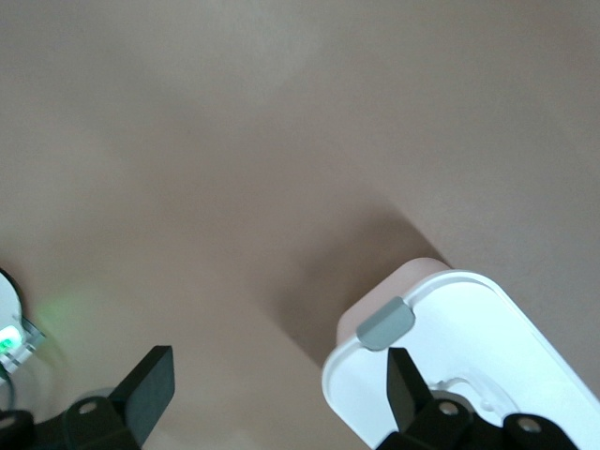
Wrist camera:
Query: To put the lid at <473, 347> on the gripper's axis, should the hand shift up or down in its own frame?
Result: Down
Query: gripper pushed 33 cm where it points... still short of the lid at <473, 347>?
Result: No
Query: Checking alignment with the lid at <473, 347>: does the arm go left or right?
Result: Right
